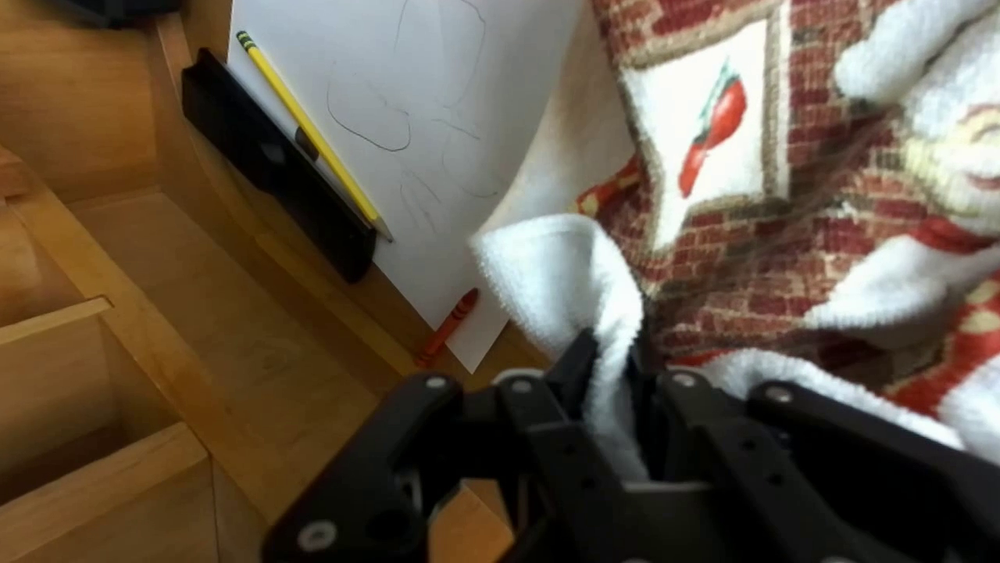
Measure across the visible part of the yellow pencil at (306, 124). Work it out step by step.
Physical size: about 17.5 cm
Edge pixels: (239, 31), (390, 241)
Size in the image = sqrt((390 - 239)^2 + (241 - 31)^2) = 259 px
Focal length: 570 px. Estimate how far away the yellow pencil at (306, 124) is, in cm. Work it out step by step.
Depth = focal length * physical size / size in the image = 570 * 17.5 / 259 = 38.5 cm
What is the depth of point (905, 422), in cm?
12.0
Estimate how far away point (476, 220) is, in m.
0.304
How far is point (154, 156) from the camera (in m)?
0.501
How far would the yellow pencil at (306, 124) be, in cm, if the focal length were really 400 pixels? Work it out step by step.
Depth = focal length * physical size / size in the image = 400 * 17.5 / 259 = 27.0 cm
